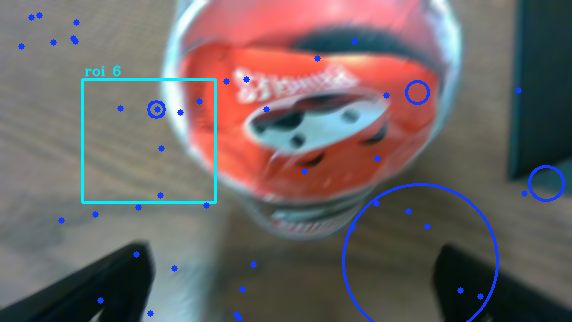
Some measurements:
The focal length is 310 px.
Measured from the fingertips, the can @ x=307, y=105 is two inches away.
